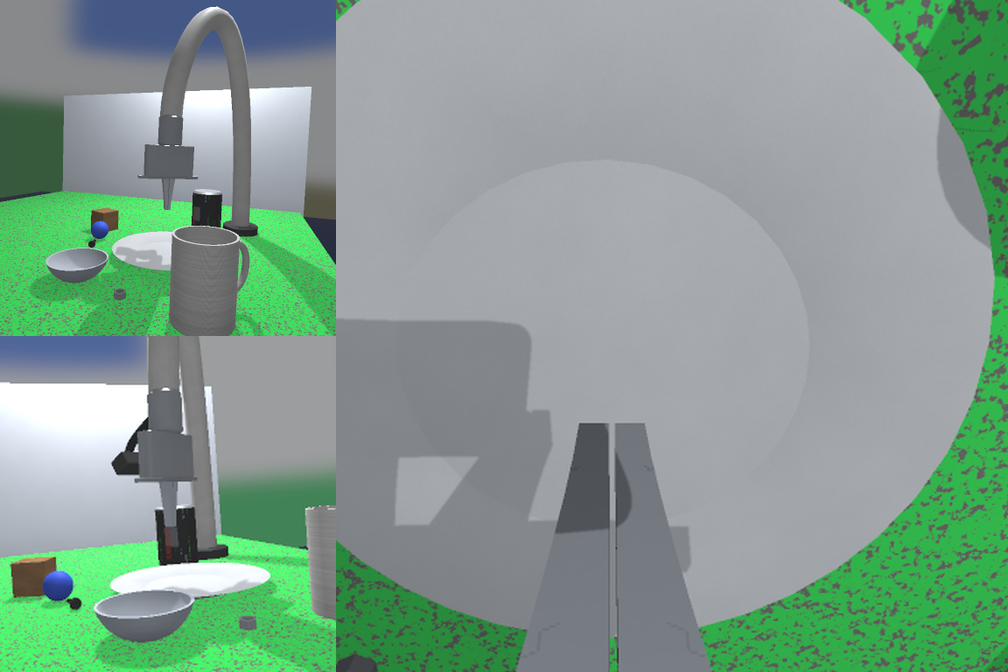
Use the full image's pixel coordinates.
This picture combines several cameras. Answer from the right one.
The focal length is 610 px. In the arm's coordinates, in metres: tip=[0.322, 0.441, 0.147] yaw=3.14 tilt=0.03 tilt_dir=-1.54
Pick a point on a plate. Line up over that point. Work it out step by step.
Plate: pixel (602, 279)
Going straight down, the gripper lands at: (611, 286)
Gap right in the image ~ -0.003 m
Gap up in the image ~ 0.002 m
Image right, in the arm's axes = (cos(yaw), sin(yaw)) = (cos(3.14), sin(3.14)) = (-1.000, 0.002)
Image up, in the arm's axes = (-sin(yaw), cos(yaw)) = (-0.002, -1.000)
Move = gap right * image right + gap up * image up = -0.003 * (-1.000, 0.002) + 0.002 * (-0.002, -1.000) = (0.003, -0.002) m
Target = tip + move = (0.322, 0.441) + (0.003, -0.002) = (0.325, 0.439) m
Distance to move = sqrt(0.003**2 + (-0.002)**2) = 0.004 m
Lined up already (within 0.02 m)? 0.004 < 0.02, so yes
